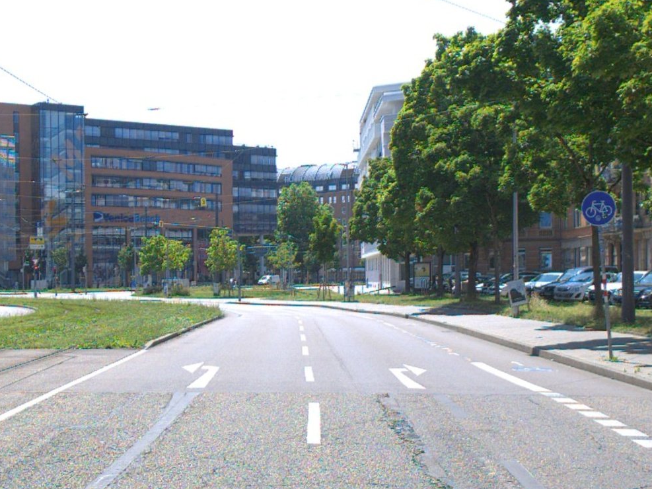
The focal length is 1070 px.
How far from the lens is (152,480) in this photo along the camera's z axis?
26.1 ft

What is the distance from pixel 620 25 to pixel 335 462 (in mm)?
11872

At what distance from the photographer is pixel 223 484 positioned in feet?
25.3

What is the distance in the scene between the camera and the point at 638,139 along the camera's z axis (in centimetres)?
2622

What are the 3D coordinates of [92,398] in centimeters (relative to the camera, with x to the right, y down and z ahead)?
(-294, 184, 1323)

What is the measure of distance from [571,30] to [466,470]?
12.9 meters

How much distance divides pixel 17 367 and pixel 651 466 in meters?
12.2

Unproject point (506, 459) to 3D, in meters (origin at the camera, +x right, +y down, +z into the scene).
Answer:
(1.51, 1.72, 9.01)

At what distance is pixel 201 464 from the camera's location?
28.1ft

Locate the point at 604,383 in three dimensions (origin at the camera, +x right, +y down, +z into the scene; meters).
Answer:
(4.22, 2.02, 16.43)

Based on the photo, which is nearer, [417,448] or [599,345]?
[417,448]

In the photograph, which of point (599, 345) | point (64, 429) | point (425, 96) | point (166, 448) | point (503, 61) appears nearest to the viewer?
point (166, 448)

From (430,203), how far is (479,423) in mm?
36904

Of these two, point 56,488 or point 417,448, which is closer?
point 56,488

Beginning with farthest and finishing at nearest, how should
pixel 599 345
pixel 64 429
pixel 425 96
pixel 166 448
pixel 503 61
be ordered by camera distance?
pixel 425 96 > pixel 503 61 > pixel 599 345 > pixel 64 429 > pixel 166 448

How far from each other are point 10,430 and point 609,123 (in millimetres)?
18528

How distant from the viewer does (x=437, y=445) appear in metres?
9.77

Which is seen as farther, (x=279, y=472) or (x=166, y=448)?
(x=166, y=448)

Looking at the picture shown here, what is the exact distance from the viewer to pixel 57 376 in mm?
16072

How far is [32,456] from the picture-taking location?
874 cm

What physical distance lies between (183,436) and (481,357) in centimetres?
1318

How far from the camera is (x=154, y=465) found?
28.0 feet

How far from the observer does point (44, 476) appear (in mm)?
7934
